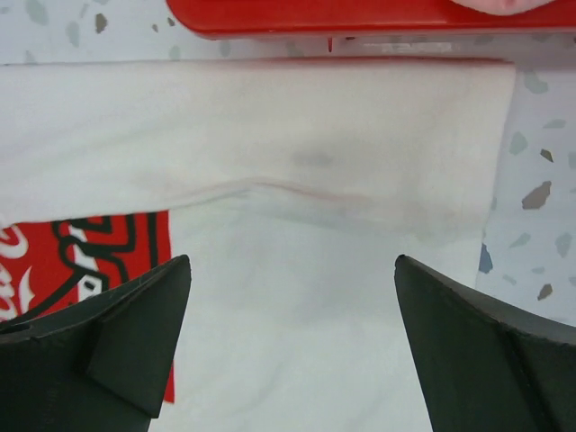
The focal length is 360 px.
[request] How far must the arm move sideways so the gripper is aligned with the logo seen at 60,263? Reply in plain English.
[reply] Around 184 millimetres to the left.
[request] What's the distance to the logo seen at 60,263 from the camera position? Reply in plain English.
[reply] About 276 millimetres from the camera.
[request] What is the depth gap between the gripper fingertips and the white cloth seen at 292,344, along the approach direction only? Reply in plain English.
[reply] The white cloth seen at 292,344: 19 millimetres.
